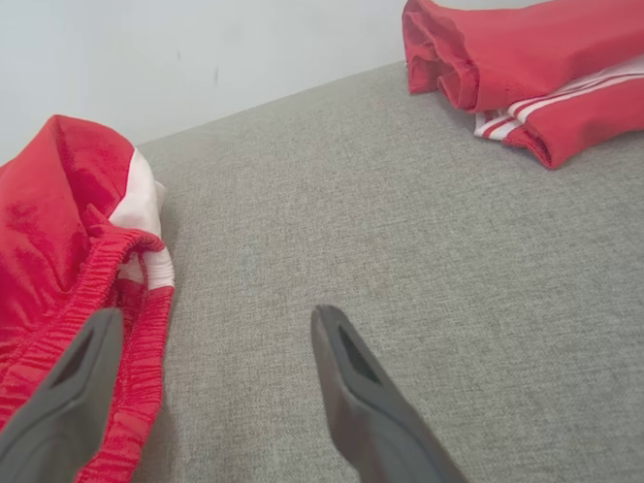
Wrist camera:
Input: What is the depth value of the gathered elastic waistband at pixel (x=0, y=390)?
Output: about 147 millimetres
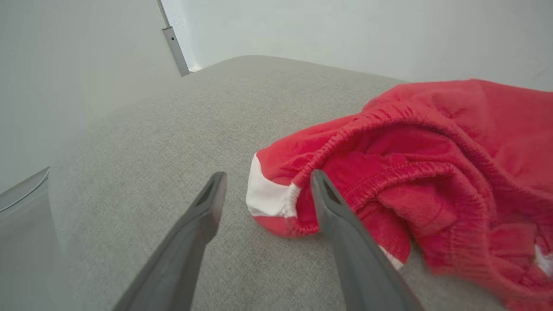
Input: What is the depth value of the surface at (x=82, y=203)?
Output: about 233 millimetres
